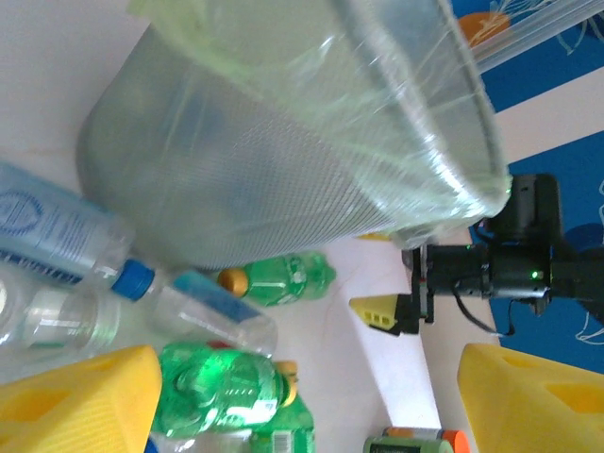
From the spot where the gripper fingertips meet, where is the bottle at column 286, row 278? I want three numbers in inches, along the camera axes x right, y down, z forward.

(-0.7, 0.9, 12.0)

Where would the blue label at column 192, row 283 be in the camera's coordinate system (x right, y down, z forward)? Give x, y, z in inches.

(-3.8, 2.0, 12.8)

